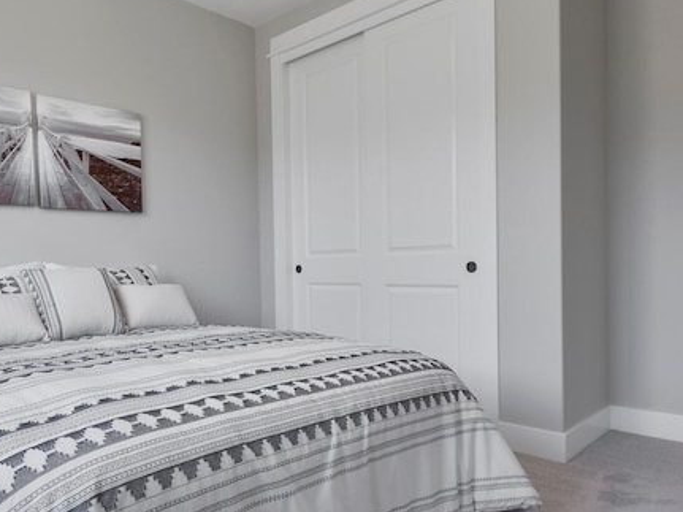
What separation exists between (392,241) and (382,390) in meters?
1.58

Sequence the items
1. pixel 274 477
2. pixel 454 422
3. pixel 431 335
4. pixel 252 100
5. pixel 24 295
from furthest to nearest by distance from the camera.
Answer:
pixel 252 100 → pixel 431 335 → pixel 24 295 → pixel 454 422 → pixel 274 477

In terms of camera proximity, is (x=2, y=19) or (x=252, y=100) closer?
(x=2, y=19)

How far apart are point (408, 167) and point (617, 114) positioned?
3.54ft

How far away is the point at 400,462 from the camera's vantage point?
1388 millimetres

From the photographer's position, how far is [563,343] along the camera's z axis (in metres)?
2.19

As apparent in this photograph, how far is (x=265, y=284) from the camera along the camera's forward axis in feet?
12.3

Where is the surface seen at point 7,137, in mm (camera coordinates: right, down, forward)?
(-1540, -556, 2738)

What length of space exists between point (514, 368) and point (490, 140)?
1.04 meters

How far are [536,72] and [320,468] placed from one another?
1860 millimetres

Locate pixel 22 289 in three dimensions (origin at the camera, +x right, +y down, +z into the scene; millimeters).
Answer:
(-1253, 131, 2339)

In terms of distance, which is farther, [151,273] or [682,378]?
[151,273]

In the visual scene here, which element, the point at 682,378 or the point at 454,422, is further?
the point at 682,378

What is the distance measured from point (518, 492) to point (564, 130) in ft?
4.80

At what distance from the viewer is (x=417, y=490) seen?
142 centimetres

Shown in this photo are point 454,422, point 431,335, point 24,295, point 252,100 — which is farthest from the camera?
point 252,100

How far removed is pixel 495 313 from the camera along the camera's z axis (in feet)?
7.92

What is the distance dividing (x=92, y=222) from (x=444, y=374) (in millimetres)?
2194

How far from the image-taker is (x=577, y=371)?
230 centimetres

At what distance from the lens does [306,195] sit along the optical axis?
3483 millimetres

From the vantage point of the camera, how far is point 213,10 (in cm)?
353

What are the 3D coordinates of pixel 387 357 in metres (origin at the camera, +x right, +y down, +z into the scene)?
(0.14, 0.30, 1.60)

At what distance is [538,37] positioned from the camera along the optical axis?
7.37 feet
